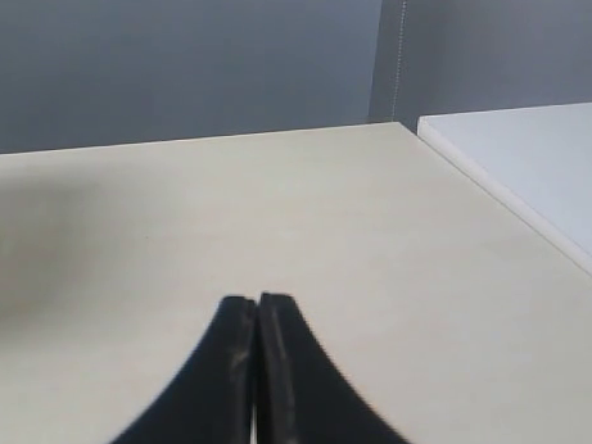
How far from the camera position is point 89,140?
3.326 ft

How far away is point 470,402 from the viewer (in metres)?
0.395

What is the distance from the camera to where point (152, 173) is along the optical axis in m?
0.628

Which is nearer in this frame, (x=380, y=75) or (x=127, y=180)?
(x=127, y=180)

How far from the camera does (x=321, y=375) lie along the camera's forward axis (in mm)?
90

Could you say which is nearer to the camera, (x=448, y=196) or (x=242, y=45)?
(x=448, y=196)

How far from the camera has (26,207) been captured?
0.563 m

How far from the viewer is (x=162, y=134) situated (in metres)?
1.043

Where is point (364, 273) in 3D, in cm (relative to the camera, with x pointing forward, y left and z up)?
(49.9, -5.2, -4.0)

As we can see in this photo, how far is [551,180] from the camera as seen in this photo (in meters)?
0.618

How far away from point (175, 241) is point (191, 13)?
546 mm

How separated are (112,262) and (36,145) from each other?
1.913 feet

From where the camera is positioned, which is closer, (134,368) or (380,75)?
(134,368)

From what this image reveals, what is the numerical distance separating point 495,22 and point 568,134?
0.949 feet

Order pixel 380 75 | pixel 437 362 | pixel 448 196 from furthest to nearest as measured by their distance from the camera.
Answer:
1. pixel 380 75
2. pixel 448 196
3. pixel 437 362

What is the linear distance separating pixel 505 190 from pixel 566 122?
0.205 m

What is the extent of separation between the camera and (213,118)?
105.5cm

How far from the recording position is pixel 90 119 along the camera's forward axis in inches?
39.22

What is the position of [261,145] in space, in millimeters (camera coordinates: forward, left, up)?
(696, 38, 85)

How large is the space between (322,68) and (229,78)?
162mm

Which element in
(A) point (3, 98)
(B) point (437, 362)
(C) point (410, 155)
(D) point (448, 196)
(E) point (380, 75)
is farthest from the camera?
(E) point (380, 75)

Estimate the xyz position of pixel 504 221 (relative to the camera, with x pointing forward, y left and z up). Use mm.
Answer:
(574, -183, 1)

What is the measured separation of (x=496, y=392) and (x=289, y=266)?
0.572ft
